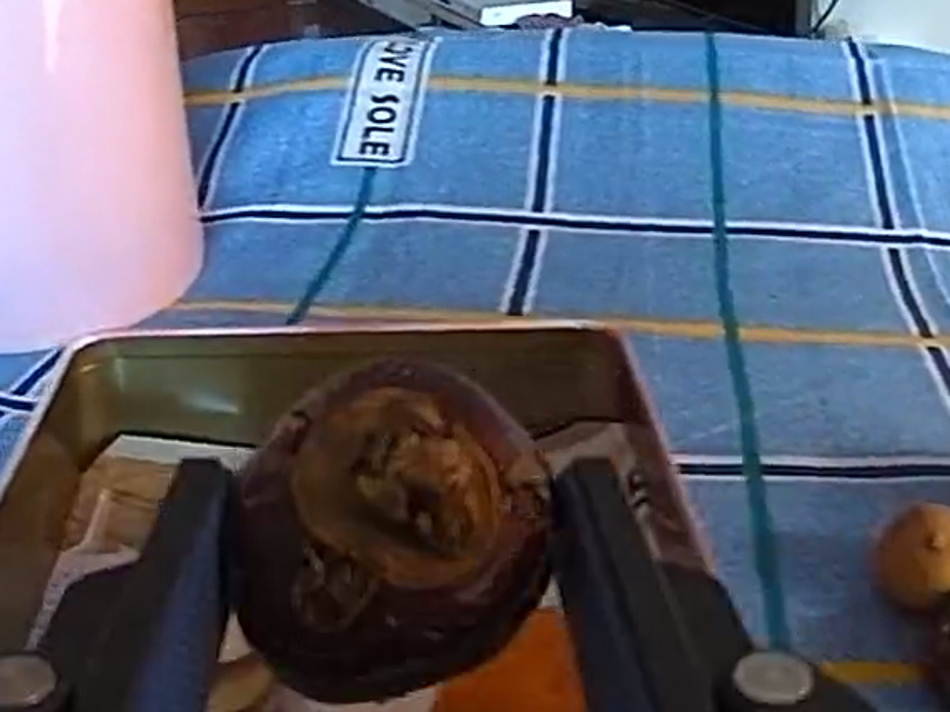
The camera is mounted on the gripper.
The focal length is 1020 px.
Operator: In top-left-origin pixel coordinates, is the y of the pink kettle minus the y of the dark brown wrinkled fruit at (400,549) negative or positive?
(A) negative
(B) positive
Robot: A
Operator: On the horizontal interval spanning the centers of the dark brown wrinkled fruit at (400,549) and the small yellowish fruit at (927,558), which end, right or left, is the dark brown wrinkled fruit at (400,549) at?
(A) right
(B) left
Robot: B
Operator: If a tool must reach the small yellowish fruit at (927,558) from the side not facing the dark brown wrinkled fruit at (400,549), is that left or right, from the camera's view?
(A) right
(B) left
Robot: A
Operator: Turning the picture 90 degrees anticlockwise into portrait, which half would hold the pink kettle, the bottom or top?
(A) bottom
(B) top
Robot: A
